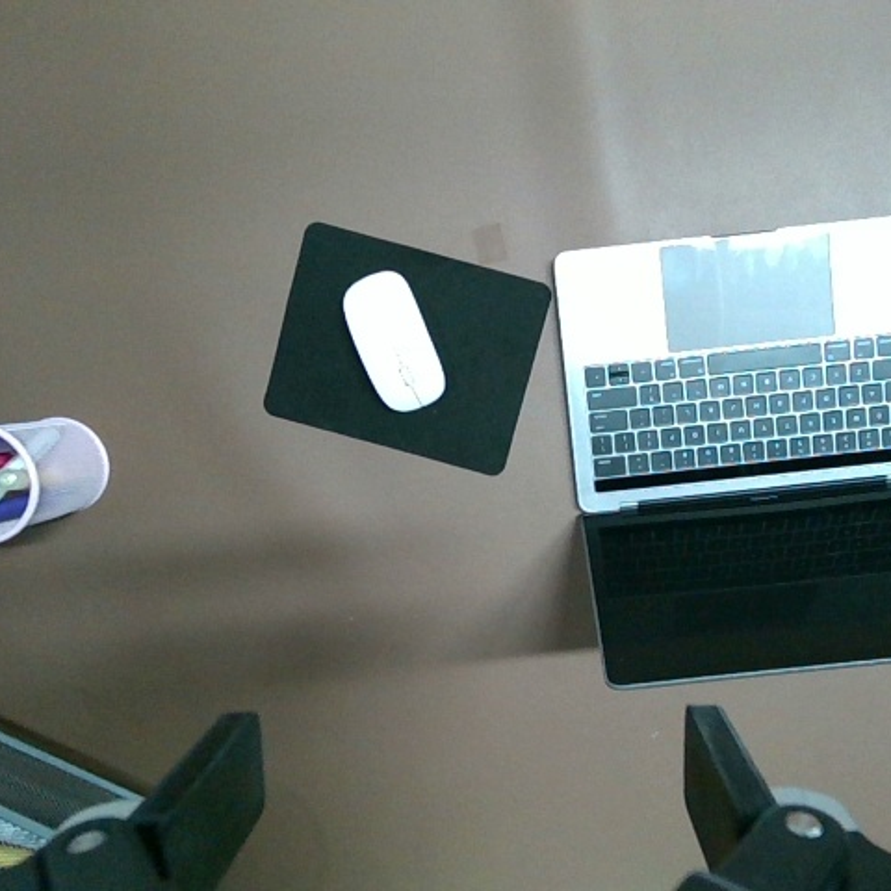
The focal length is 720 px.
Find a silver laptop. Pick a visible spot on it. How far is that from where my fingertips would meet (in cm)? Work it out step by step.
Where the fingertips would meet: at (476, 725), depth ≈ 16.4 cm
Silver laptop: at (761, 361), depth ≈ 57.5 cm
Ahead = object depth - fingertip depth = 57.5 - 16.4 = 41.1 cm
Right of the fingertips ≈ 20.3 cm
Down from the fingertips ≈ -13.6 cm
Straight-line distance = sqrt(ahead^2 + right^2 + down^2) = sqrt(41.1^2 + 20.3^2 + (-13.6)^2) = 47.8 cm
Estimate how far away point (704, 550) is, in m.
0.532
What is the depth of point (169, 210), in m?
0.579
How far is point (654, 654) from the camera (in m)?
0.431
